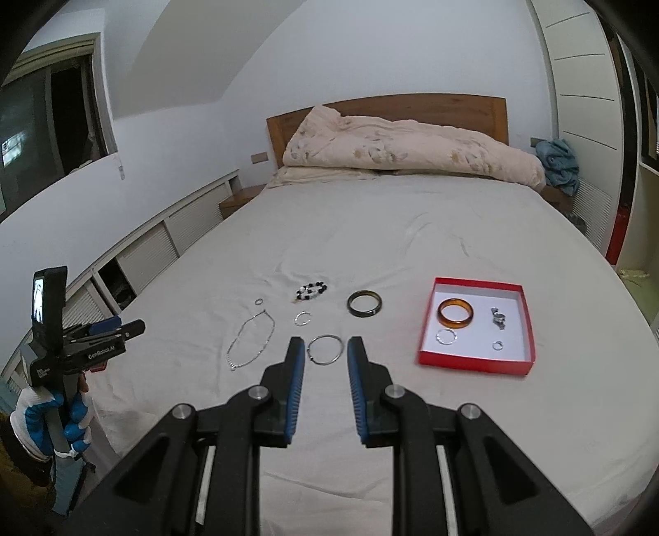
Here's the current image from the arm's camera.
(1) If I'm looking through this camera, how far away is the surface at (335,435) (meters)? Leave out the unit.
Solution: 0.315
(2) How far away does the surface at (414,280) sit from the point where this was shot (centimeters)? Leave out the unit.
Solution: 56.7
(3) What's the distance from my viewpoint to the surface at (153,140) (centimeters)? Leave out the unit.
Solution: 119.8
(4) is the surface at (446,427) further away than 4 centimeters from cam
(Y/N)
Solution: Y
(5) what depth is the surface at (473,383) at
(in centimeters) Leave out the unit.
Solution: 32.8
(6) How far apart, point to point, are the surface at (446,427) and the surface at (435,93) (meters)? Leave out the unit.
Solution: 1.907
